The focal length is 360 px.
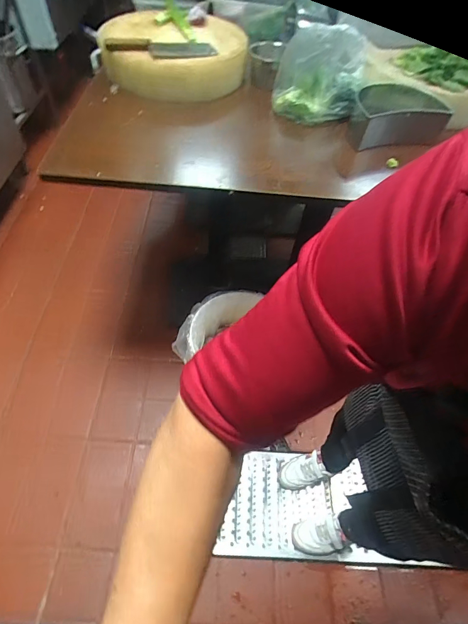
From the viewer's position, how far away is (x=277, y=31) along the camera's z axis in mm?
1134

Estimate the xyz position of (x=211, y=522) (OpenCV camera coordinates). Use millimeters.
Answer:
(-16, 151, 261)

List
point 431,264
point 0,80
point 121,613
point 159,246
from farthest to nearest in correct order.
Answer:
1. point 0,80
2. point 159,246
3. point 121,613
4. point 431,264

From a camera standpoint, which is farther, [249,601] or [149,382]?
[149,382]

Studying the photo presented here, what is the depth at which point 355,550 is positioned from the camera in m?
1.015

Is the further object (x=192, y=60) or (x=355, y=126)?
(x=192, y=60)

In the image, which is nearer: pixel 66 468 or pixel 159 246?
pixel 66 468

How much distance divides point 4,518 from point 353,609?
38.53 inches

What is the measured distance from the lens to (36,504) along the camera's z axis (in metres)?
1.039

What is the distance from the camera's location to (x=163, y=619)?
0.231 meters

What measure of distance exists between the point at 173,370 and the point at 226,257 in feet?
2.174

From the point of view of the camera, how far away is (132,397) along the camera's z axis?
1.251m

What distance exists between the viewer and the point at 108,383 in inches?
49.17

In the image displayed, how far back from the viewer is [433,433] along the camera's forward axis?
0.882ft

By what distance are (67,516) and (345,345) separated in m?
1.123

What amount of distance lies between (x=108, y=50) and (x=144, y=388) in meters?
1.004

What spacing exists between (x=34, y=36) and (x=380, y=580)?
296.2cm

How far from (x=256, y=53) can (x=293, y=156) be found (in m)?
0.384

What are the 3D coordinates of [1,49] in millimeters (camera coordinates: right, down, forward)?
(-1095, -1237, 1709)

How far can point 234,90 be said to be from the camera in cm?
102.3

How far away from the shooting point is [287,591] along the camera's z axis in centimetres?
95.6

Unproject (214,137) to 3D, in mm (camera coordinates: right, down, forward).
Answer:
(-55, -502, 1044)

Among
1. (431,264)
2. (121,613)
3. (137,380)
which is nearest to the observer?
(431,264)
